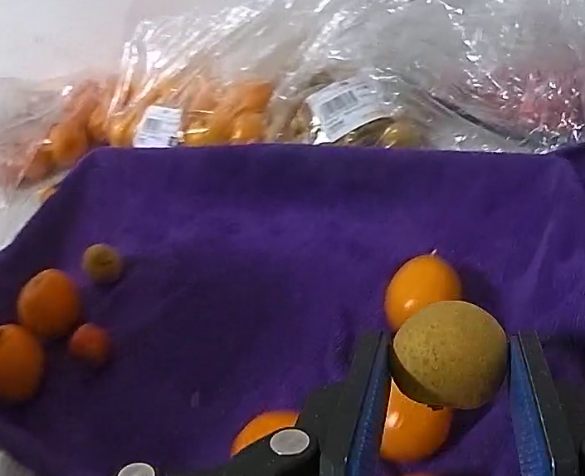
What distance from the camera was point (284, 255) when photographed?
0.900 feet

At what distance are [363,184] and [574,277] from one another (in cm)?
13.4

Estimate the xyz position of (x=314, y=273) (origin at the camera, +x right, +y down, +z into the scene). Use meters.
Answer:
(0.011, 0.018, 0.258)

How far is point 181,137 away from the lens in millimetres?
366

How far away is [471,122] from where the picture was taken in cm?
27.5

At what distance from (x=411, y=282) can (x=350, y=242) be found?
67 millimetres

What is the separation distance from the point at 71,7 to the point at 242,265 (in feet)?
1.252

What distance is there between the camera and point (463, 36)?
28.5 cm

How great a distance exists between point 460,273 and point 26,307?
0.238 metres

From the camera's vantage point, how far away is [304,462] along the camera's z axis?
7.7 cm

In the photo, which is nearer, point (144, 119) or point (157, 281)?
point (157, 281)

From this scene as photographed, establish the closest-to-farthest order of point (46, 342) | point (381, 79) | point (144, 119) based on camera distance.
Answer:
1. point (46, 342)
2. point (381, 79)
3. point (144, 119)

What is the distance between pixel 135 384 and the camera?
9.43 inches

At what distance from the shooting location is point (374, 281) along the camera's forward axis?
0.797ft

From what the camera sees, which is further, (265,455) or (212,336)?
(212,336)

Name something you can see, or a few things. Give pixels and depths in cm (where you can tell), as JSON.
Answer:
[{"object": "towel", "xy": [274, 223], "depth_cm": 29.5}, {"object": "brownish-yellow round fruit", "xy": [450, 354], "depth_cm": 10.6}, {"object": "mandarin group", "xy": [11, 365]}]

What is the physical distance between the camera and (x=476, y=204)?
0.786 ft

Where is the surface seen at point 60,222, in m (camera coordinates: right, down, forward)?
(-0.167, -0.009, 0.336)
